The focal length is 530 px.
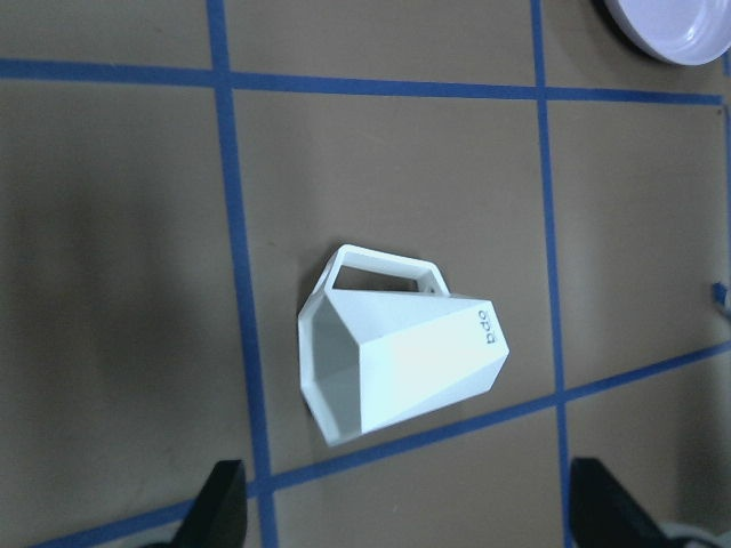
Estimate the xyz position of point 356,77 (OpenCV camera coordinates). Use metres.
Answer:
(-0.009, -0.125, 0.336)

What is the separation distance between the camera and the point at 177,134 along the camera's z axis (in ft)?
0.949

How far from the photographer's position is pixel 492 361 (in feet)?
1.019

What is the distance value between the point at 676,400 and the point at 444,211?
12.22 inches

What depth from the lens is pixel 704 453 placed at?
0.515 meters

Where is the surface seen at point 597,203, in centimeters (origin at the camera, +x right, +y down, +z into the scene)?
(18.8, -5.7, 43.7)

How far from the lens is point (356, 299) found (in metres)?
0.289

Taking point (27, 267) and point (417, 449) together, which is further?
point (417, 449)

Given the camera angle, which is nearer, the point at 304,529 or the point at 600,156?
the point at 304,529

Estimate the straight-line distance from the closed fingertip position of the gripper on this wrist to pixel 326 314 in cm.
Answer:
14.1

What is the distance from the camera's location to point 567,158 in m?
0.420

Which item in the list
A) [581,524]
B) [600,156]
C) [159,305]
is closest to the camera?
[581,524]

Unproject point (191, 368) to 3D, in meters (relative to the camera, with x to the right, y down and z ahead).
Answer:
(-0.100, 0.053, 0.296)

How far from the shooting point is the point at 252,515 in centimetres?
31.5

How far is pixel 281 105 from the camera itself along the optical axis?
1.032ft

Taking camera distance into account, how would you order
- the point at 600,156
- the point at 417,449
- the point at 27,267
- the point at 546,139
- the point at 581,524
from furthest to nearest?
the point at 600,156 → the point at 546,139 → the point at 417,449 → the point at 27,267 → the point at 581,524

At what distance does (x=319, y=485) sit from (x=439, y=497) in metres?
0.094

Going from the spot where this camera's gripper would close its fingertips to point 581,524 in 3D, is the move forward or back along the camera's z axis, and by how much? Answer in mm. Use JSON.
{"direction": "back", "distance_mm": 24}

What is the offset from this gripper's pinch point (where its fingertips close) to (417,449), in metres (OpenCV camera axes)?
(0.021, 0.064, 0.205)

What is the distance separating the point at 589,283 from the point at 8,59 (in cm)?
41.5

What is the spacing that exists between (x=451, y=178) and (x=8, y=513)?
1.050 ft

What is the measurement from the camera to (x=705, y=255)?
19.88 inches

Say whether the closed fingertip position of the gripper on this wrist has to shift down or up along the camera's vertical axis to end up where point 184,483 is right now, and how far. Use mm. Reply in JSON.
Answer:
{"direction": "down", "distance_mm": 60}

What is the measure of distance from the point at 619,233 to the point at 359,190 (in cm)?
24.6

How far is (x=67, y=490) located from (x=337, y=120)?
0.836 ft

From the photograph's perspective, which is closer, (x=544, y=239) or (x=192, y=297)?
(x=192, y=297)

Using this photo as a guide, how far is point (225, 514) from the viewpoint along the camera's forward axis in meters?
0.124
